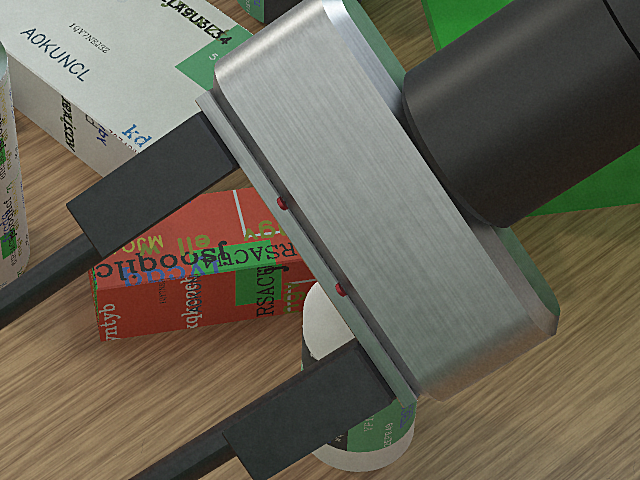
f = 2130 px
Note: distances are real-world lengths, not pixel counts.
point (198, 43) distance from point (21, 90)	0.091 meters
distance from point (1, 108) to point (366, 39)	0.276 meters
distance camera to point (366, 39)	0.677 meters
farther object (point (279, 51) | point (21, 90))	point (21, 90)
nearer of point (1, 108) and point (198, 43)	point (1, 108)
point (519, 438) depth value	0.944 meters
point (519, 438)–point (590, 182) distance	0.143 meters
